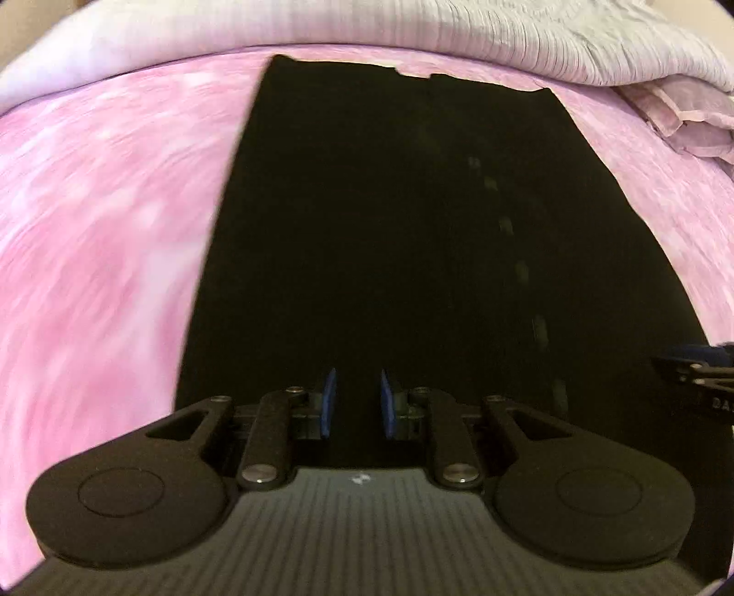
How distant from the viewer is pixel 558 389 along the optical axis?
0.519ft

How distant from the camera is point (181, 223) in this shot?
224 mm

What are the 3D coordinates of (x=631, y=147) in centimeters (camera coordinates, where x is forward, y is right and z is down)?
(40.7, 47.2, -25.0)

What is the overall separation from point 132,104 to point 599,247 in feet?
1.84

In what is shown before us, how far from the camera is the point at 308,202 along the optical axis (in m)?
0.21

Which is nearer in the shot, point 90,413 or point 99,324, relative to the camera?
point 90,413

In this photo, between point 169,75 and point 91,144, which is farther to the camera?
point 169,75

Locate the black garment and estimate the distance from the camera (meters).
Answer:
(390, 206), 0.215 meters

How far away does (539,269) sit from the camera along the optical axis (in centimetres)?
20.2

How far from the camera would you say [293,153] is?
9.35 inches

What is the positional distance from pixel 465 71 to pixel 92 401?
601 millimetres

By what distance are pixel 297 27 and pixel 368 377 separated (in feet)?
1.73

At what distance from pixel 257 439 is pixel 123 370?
14.0 cm

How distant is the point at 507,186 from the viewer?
24.4cm

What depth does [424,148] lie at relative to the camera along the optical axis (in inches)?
10.76

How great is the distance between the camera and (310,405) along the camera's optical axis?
0.10 meters

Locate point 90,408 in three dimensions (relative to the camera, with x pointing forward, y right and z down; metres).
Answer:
(0.139, -0.152, 0.066)

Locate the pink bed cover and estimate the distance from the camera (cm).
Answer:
[101,229], 21.6 cm

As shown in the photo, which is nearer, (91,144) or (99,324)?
(99,324)

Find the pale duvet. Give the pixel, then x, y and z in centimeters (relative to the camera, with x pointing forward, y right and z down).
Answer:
[527, 32], at (41.9, 30.1, -46.5)
